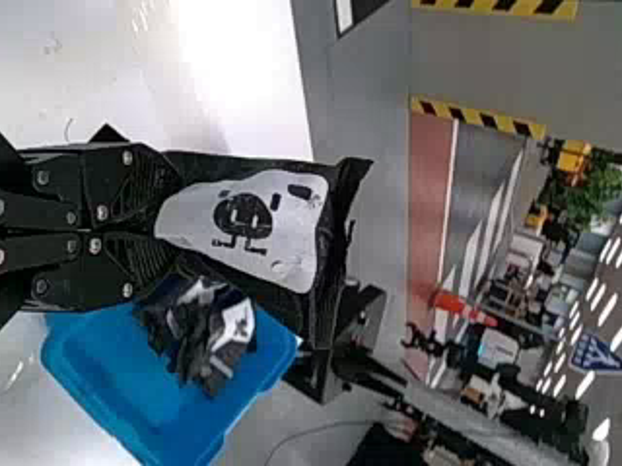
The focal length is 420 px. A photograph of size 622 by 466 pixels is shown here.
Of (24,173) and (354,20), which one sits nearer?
(24,173)

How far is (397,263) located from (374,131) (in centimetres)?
143.8

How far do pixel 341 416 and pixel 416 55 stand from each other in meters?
2.97

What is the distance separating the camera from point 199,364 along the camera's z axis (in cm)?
44.5

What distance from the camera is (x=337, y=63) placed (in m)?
1.89

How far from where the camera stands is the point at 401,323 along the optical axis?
430.4cm

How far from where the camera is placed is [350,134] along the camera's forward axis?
86.70 inches

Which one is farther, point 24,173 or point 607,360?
point 607,360

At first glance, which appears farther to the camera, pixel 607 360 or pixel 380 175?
pixel 607 360

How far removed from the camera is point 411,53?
2415 millimetres

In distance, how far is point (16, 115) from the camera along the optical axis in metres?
0.30

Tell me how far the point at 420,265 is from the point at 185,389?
12.406ft

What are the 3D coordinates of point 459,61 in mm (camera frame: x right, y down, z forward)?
(811, -940, 2276)

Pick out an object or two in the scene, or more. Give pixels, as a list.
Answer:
- packet (253, 220)

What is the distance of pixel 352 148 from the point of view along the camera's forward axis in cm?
226.3

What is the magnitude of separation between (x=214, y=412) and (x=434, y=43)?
2310 mm

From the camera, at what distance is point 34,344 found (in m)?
0.36

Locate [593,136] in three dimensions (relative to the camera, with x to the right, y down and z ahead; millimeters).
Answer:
(1435, -489, 2111)
